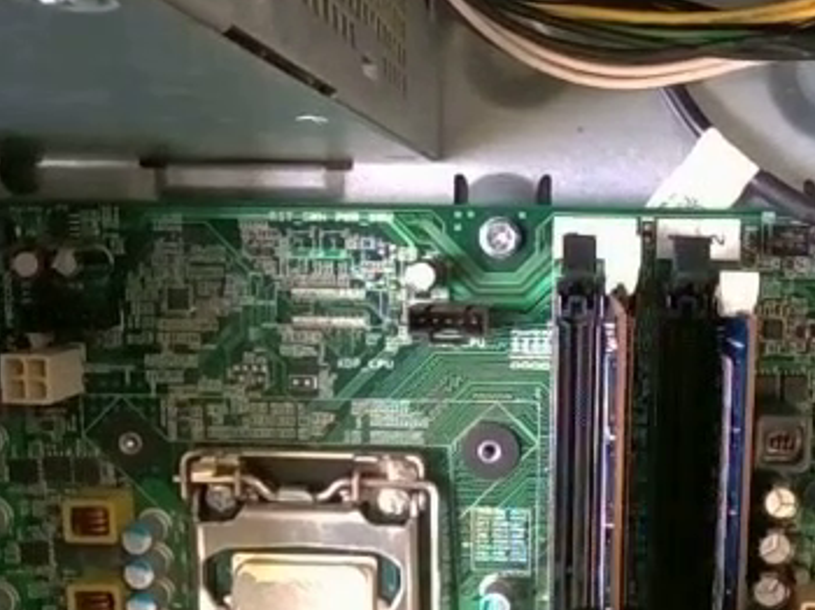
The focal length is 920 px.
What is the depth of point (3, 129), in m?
0.138
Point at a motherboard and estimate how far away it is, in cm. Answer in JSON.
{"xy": [171, 490], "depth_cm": 19.2}
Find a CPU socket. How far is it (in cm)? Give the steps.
Pixel: (315, 543)
Endpoints: (199, 607), (438, 583)
Apparent size = √((438 - 199)² + (607 - 583)²) = 240 px
True size ≈ 5.0 cm
Distance from the camera = focal length · true size / apparent size = 920 · 5.0 / 240 = 19.2 cm
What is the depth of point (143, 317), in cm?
18.8
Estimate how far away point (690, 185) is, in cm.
18.7
